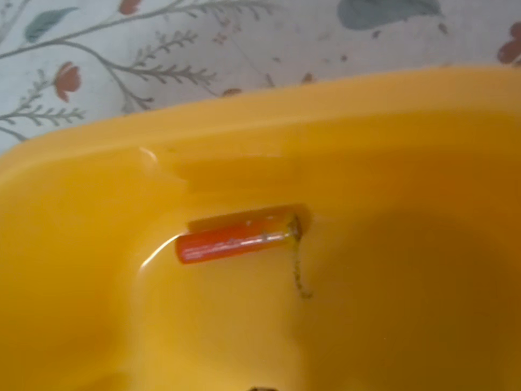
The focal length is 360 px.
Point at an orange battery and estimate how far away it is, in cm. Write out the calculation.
Position in the image: (257, 233)
Endpoints: (176, 251), (299, 223)
Size in pixels = √((299 − 176)² + (251 − 223)²) = 126 px
Real size ≈ 4.4 cm
Distance = focal length × real size / size in pixels = 360 × 4.4 / 126 = 12.6 cm
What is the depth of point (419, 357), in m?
0.110
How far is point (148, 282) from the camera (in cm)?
13.5
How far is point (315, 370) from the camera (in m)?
0.119
